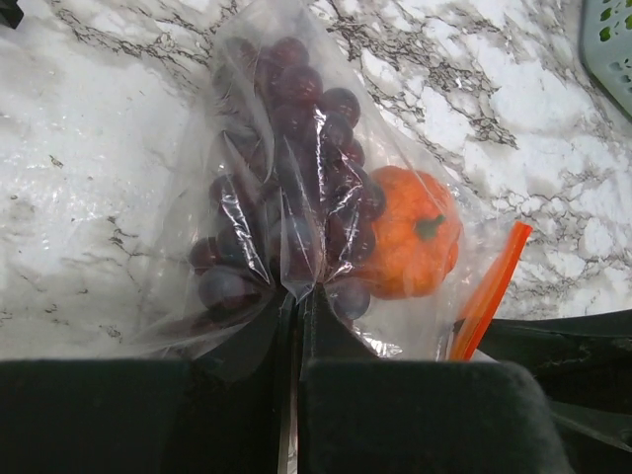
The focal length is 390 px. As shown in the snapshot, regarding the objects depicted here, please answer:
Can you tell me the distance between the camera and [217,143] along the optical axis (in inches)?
7.54

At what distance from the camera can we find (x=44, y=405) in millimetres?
31

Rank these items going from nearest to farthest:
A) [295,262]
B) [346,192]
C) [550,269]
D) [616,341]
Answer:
1. [295,262]
2. [346,192]
3. [616,341]
4. [550,269]

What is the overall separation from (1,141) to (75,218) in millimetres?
41

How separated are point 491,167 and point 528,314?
0.461 ft

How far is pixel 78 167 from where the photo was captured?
17.2 cm

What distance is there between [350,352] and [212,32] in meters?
0.197

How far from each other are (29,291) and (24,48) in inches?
4.07

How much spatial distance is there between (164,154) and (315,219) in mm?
92

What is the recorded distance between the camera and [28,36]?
6.47 inches

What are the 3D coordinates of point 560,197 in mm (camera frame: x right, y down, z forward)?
(245, -46, 390)

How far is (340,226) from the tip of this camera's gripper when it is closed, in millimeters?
32

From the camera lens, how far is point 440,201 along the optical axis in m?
0.221

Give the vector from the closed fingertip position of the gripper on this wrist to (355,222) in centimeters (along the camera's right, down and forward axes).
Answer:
(2.3, -2.7, 2.0)

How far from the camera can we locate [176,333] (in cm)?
17.9

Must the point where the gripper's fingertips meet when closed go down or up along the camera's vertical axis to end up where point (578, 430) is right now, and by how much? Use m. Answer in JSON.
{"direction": "down", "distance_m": 0.076}

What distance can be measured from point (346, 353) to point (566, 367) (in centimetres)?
22.2

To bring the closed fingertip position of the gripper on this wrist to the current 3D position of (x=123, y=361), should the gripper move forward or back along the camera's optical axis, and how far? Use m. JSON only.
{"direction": "back", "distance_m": 0.116}

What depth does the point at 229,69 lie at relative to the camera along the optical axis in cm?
19.6

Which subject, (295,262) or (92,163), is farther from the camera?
(92,163)

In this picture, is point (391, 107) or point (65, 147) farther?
point (391, 107)

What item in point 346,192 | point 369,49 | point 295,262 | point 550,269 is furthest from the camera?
point 550,269

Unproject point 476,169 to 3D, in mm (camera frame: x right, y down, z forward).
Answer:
(130, -61, 321)

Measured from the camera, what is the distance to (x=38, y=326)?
0.163 meters

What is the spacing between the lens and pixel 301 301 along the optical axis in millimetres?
119

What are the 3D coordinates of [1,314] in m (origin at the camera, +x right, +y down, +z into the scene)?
(-0.130, 0.030, 0.157)

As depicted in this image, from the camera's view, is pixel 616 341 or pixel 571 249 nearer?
pixel 616 341
